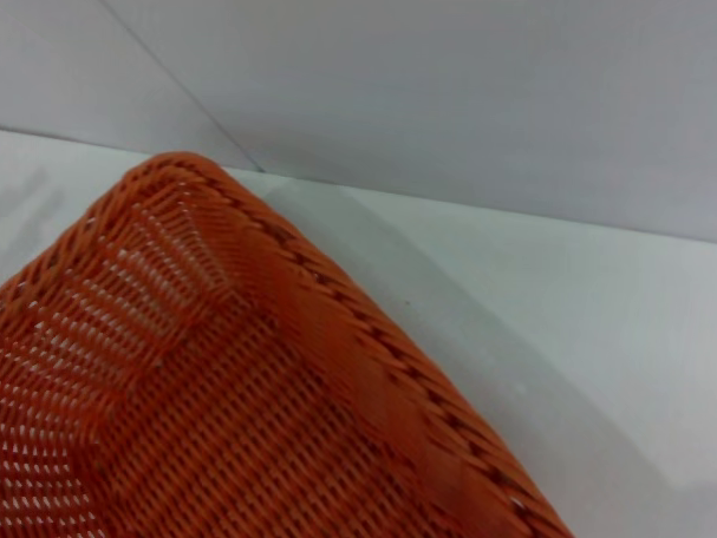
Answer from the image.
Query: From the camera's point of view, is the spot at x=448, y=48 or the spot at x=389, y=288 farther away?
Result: The spot at x=389, y=288, it's more distant.
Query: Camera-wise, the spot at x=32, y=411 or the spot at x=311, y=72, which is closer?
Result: Looks like the spot at x=311, y=72.
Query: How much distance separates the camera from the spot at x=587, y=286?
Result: Maybe 33.8 centimetres.
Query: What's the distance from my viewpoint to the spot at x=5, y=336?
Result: I'd say 34.4 centimetres.
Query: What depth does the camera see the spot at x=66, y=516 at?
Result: 34.9 centimetres or so.
